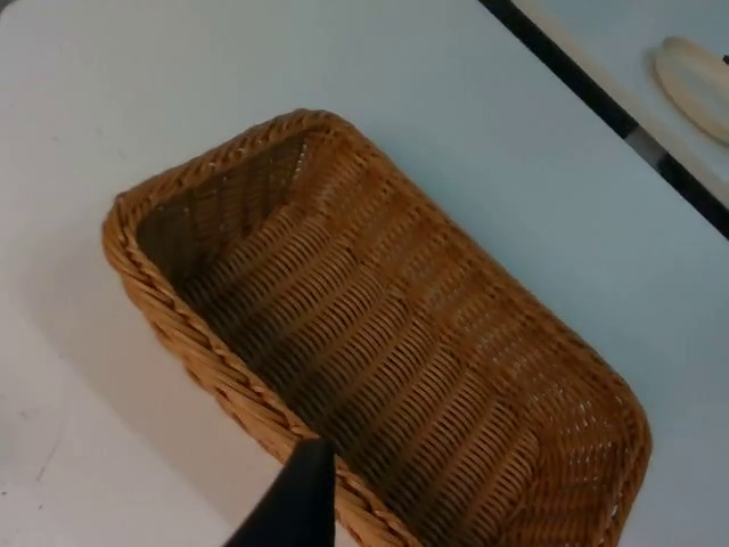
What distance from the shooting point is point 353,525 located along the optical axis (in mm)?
309

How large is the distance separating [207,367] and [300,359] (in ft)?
0.323

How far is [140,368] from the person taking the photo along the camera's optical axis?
0.369 m

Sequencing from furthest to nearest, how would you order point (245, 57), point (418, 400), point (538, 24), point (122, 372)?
point (538, 24)
point (245, 57)
point (418, 400)
point (122, 372)

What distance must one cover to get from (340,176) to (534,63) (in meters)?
0.410

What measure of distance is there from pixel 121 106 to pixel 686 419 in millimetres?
469

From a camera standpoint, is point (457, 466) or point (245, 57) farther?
point (245, 57)

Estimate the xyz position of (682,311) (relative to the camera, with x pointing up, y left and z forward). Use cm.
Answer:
(-2.2, -27.8, 62.2)

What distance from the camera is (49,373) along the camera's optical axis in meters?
0.347

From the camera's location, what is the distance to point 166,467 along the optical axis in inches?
13.60

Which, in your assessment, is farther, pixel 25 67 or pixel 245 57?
pixel 245 57

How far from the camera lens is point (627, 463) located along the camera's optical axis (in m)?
0.398

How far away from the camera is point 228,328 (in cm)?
39.7

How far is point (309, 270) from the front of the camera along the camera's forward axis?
0.449m

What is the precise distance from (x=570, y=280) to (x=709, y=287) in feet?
0.581

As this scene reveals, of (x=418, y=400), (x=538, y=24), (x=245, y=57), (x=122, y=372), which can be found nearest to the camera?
(x=122, y=372)

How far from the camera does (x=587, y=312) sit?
562 mm

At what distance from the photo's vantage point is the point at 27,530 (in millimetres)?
304

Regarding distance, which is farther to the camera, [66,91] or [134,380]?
[66,91]

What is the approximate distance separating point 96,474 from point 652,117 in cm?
71.0

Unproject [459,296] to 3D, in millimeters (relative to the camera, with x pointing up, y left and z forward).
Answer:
(-6, -59, 451)

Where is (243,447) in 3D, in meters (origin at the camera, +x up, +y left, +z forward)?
(-0.084, 0.066, 0.369)

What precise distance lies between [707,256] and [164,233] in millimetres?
549
